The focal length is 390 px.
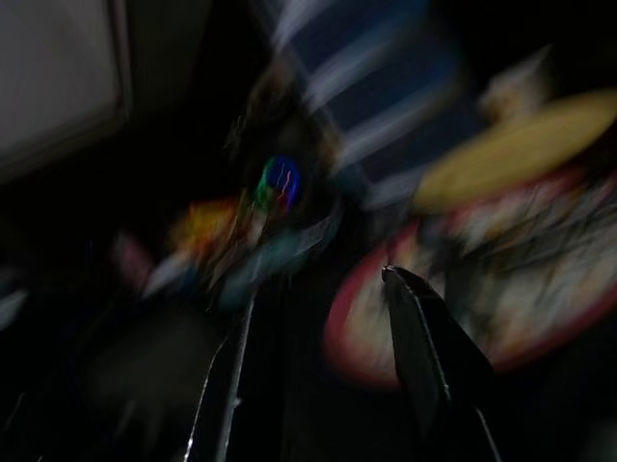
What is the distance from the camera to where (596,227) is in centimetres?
23.4

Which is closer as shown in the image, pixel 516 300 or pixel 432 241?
pixel 516 300

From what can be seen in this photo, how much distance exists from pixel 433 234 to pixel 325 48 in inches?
12.96

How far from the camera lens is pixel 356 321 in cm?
31.3

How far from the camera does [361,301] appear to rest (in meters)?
0.333

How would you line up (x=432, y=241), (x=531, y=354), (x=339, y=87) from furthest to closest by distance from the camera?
1. (x=339, y=87)
2. (x=432, y=241)
3. (x=531, y=354)

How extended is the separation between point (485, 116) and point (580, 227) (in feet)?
1.203

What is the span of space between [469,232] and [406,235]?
0.077 m

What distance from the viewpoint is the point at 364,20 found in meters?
0.529

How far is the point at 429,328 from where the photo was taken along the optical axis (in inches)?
2.96

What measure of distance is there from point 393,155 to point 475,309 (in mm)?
355

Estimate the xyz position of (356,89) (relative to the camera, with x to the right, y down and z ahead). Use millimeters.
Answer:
(66, -184, 535)

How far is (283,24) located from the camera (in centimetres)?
55.3

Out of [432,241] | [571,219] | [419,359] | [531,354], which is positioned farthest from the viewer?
[432,241]

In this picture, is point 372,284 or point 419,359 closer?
point 419,359

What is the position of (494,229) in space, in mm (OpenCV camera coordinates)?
(144, 6, 298)

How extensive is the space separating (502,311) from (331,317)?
0.156 meters

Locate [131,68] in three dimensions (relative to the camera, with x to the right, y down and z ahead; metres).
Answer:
(-0.490, -0.422, 1.062)

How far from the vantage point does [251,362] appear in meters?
0.068

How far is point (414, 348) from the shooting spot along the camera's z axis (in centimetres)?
7.7

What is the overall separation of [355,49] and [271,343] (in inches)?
20.95

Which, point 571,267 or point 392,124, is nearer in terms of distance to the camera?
point 571,267

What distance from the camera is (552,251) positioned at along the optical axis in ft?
0.775
